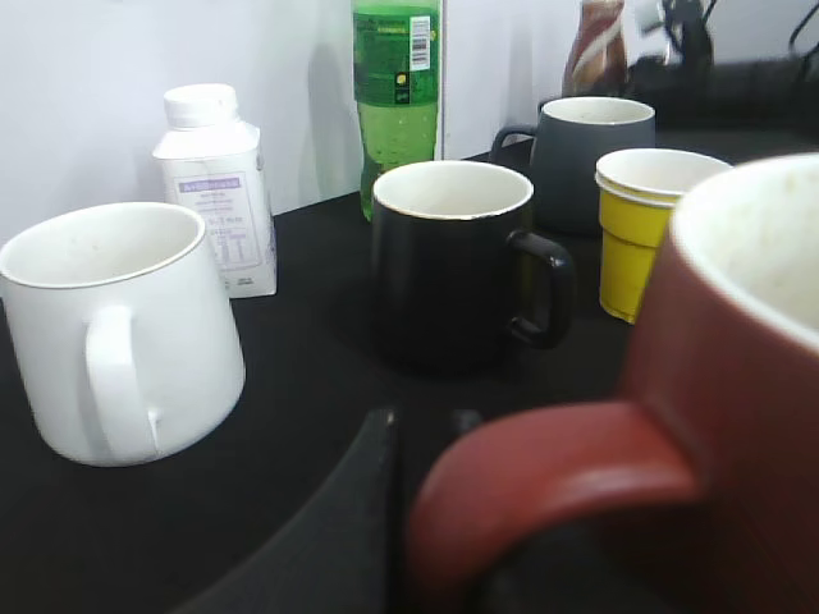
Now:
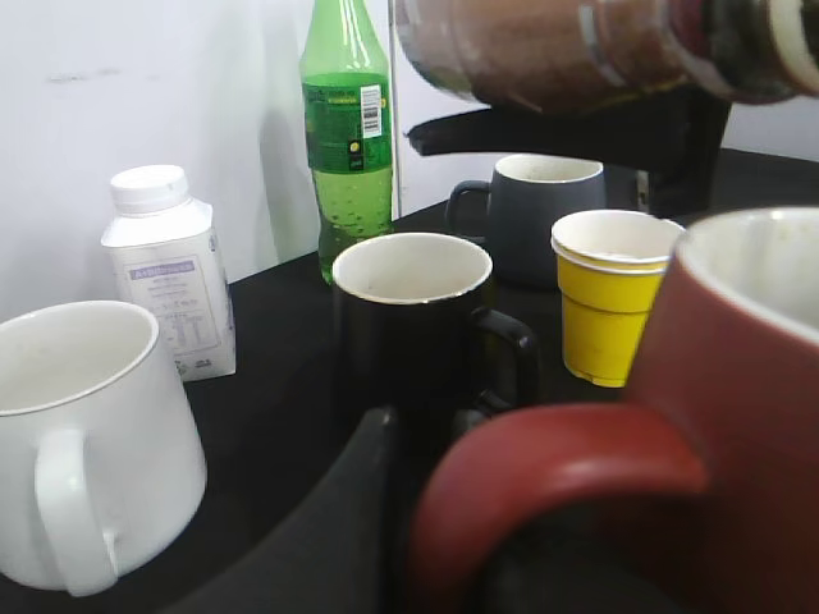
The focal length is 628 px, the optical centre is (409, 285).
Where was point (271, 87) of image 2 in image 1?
[322, 20]
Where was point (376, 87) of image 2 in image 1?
[427, 18]
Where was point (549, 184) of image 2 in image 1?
[598, 126]
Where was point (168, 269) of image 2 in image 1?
[215, 184]
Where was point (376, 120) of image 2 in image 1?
[425, 53]
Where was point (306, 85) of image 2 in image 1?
[356, 14]
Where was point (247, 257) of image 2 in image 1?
[291, 193]
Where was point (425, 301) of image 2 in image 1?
[464, 217]
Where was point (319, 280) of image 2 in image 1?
[359, 218]
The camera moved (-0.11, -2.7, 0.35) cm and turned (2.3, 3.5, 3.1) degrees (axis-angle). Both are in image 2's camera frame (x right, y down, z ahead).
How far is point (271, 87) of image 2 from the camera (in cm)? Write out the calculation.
Match in image 1: (322, 20)
Lens distortion: small
With the camera's turn undone = (322, 20) rotated by (-2.3, -3.5, -3.1) degrees = (271, 53)
Disparity in y = 53 - 87 = -34 px
Pixels from centre = 53 - 285 = -232 px
Depth = (focal length * move down - pixels from centre * move ahead) / disparity = (628 * (-2.7) - (-232) * 0.35) / (-34) = (-1695.6 - (-81.2)) / (-34) = -1614.4 / (-34) = 47.5 cm
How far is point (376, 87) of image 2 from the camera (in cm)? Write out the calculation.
Match in image 1: (427, 18)
Lens distortion: small
With the camera's turn undone = (427, 18) rotated by (-2.3, -3.5, -3.1) degrees = (375, 48)
Disparity in y = 48 - 87 = -39 px
Pixels from centre = 48 - 285 = -237 px
Depth = (focal length * move down - pixels from centre * move ahead) / disparity = (628 * (-2.7) - (-237) * 0.35) / (-39) = (-1695.6 - (-82.95)) / (-39) = -1612.65 / (-39) = 41.4 cm
